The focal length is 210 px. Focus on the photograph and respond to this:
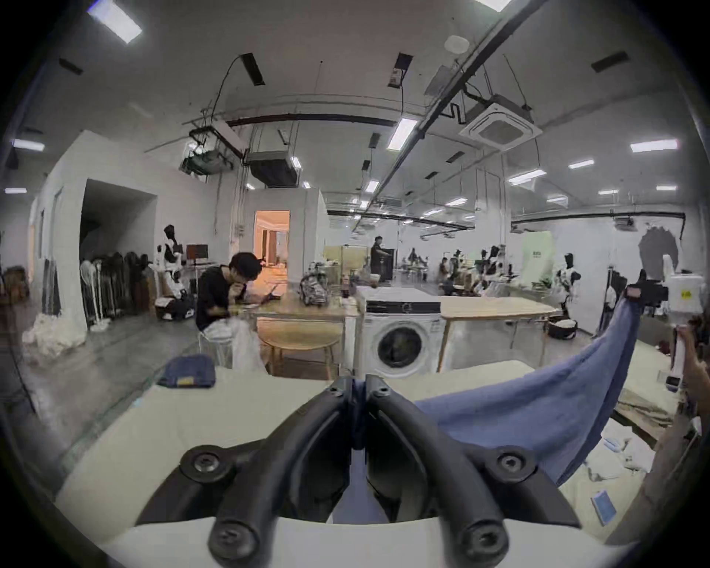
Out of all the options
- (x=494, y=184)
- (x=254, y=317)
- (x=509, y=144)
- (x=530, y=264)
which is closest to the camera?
(x=254, y=317)

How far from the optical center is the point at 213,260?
17.150 ft

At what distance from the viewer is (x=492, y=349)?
8.505 feet

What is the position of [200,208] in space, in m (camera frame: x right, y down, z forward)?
(-4.280, -2.121, 4.558)

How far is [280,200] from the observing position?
593.0 centimetres

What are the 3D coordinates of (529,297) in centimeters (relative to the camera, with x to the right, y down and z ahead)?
(390.4, 28.0, 367.0)

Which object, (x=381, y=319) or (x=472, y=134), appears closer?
(x=381, y=319)

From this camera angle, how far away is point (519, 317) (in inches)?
62.32

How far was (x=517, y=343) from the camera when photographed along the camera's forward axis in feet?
8.707

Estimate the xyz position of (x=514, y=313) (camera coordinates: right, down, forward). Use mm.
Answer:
(1480, 271, 1585)

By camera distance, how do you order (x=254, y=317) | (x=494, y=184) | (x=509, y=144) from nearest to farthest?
(x=254, y=317) → (x=509, y=144) → (x=494, y=184)

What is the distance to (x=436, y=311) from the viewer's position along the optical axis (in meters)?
1.503

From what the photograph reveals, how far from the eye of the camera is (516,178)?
3.839 metres

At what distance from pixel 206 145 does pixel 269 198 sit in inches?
102.40

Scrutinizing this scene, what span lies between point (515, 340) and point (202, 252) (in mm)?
6998

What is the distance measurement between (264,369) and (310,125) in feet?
23.066

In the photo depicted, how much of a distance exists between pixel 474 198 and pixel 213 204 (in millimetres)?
8627

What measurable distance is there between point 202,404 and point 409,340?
4.559 ft

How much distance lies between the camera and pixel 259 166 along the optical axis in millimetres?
4432

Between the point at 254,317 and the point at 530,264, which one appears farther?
the point at 530,264

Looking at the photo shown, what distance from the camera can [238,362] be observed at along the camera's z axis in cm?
133.2

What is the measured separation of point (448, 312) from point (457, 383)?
0.795m

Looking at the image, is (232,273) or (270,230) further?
(270,230)
